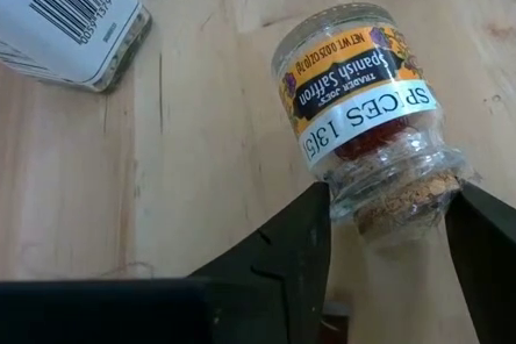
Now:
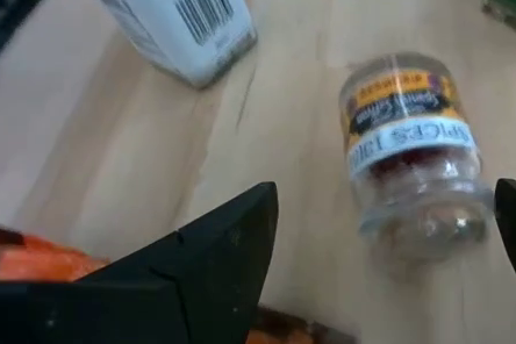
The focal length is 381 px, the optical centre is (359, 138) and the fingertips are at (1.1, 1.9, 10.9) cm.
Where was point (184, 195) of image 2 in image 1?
[126, 214]
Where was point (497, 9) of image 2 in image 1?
out of view
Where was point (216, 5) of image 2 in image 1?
out of view
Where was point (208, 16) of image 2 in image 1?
[80, 8]
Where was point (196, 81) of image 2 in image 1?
[96, 85]
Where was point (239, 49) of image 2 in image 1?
[135, 35]
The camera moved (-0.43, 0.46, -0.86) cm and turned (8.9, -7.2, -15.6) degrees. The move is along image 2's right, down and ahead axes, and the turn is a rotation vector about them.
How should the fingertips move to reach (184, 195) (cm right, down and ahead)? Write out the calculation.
In image 1: (126, 214)
Lens distortion: small
Corrected for the turn = (126, 214) rotated by (-8.9, 7.2, 15.6) degrees = (162, 212)
Shift in x = 162 - 184 = -22 px
Pixels from centre = 162 - 359 = -197 px
Depth = (focal length × move right - pixels from centre × move ahead) / shift = (381 × (-0.43) - (-197) × (-0.86)) / (-22) = (-163.83 - 169.42) / (-22) = -333.25 / (-22) = 15.1 cm
Right of the camera = (x - centre x) × depth / focal length = (184 - 359) × 15.1 / 381 = -6.9 cm
Down from the camera = (y - centre y) × depth / focal length = (195 - 138) × 15.1 / 381 = 2.3 cm
From the fingertips = (right, down, depth) - fingertips = (-6.9, 2.3, 15.1) - (1.1, 1.9, 10.9) = (-8.0, 0.4, 4.2) cm
Between the fingers? no
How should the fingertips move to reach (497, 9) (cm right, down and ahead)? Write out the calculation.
In image 1: out of view, so can't triangulate
Depth by eye ≈ 18.0 cm
Right of the camera = (x - centre x) × depth / focal length = (497 - 359) × 18.0 / 381 = 6.5 cm
Down from the camera = (y - centre y) × depth / focal length = (9 - 138) × 18.0 / 381 = -6.1 cm
From the fingertips = (right, down, depth) - fingertips = (6.5, -6.1, 18.0) - (1.1, 1.9, 10.9) = (5.4, -8.0, 7.1) cm
Between the fingers? no
